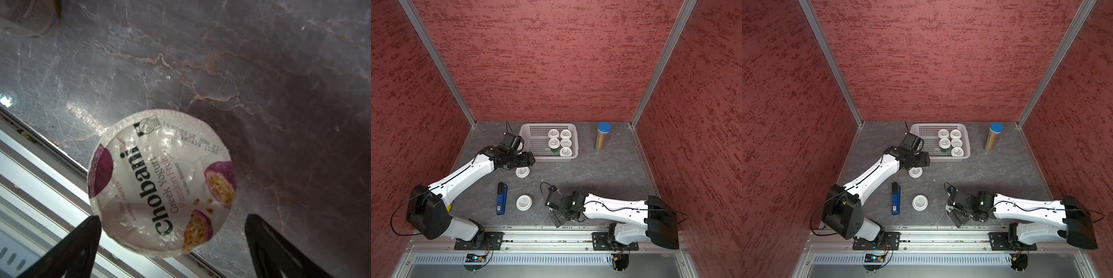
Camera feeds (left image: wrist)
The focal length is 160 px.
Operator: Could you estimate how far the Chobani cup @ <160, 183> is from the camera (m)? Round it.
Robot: 0.09 m.
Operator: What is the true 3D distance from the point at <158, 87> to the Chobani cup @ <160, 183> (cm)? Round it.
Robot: 9 cm.
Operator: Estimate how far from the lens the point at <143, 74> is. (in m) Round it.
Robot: 0.14 m.
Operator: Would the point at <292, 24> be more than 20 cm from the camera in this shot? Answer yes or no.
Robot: No.
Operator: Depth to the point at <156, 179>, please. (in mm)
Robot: 89 mm.
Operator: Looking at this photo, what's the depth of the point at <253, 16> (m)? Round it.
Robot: 0.14 m.
